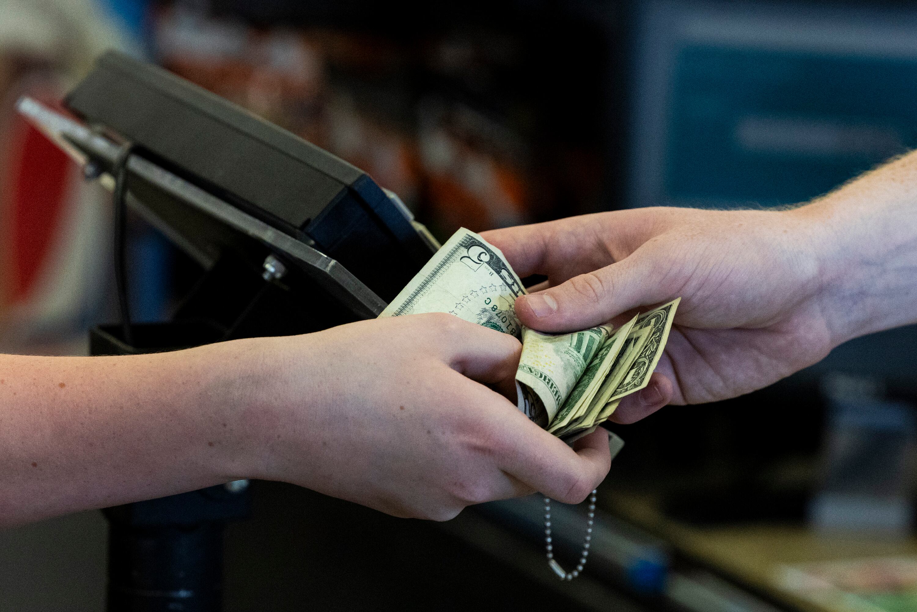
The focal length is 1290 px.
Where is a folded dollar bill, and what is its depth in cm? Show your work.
Pixel: (545, 360)
Edge pixels: (421, 269), (638, 390)
Size in the image = sqrt((638 - 421)^2 + (390 - 269)^2) = 248 px
Actual size: about 11.3 cm
Depth = focal length * actual size / size in the image = 1290 * 11.3 / 248 = 58.8 cm
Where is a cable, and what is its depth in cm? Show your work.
Pixel: (121, 240)
Edge pixels: (121, 148), (127, 344)
Size in the image = sqrt((127 - 121)^2 + (344 - 148)^2) = 196 px
Actual size: about 9.9 cm
Depth = focal length * actual size / size in the image = 1290 * 9.9 / 196 = 65.2 cm
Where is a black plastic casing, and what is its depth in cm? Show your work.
Pixel: (254, 167)
Edge pixels: (89, 73), (425, 261)
Size in the image = sqrt((425 - 89)^2 + (261 - 73)^2) = 385 px
Actual size: about 17.9 cm
Depth = focal length * actual size / size in the image = 1290 * 17.9 / 385 = 60.0 cm
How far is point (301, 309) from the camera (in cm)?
63.5
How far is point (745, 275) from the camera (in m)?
0.67
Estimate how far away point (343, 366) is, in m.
0.52
